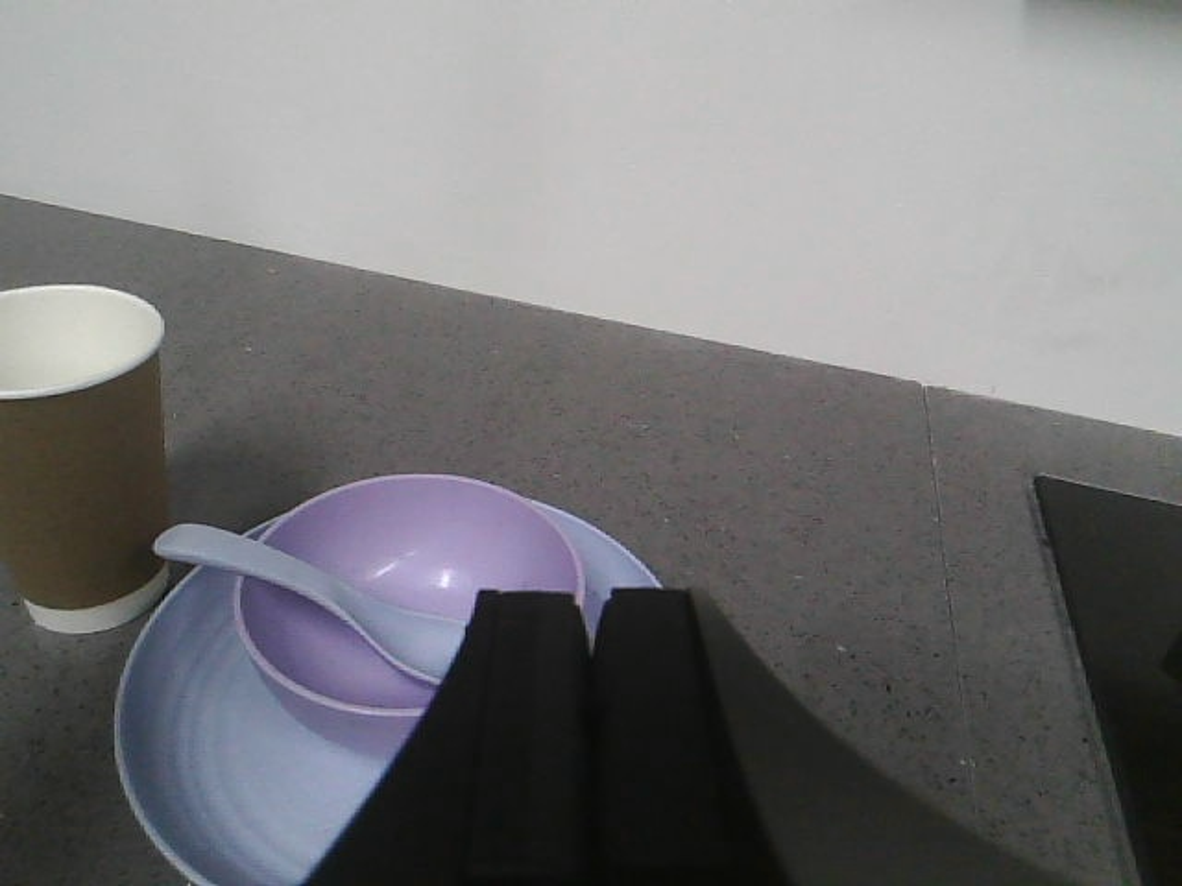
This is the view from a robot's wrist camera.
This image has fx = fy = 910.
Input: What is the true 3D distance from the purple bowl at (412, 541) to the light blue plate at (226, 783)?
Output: Approximately 4.8 in.
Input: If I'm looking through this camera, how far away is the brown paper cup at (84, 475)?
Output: Approximately 13.9 in.
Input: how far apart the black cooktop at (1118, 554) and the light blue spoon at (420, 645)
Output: Approximately 15.2 in.
